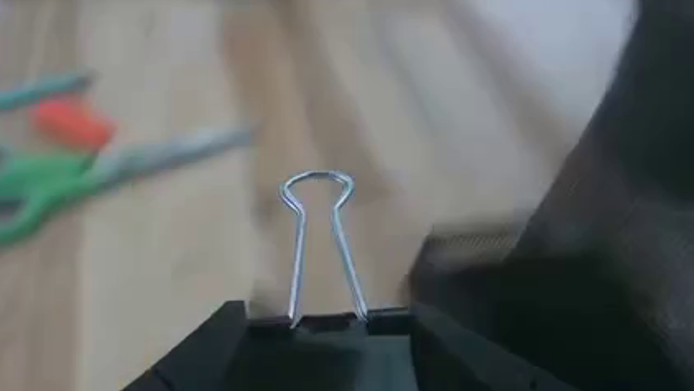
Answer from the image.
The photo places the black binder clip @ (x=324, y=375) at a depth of four inches.
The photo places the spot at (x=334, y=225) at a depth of eleven inches.
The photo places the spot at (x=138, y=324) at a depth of nine inches.
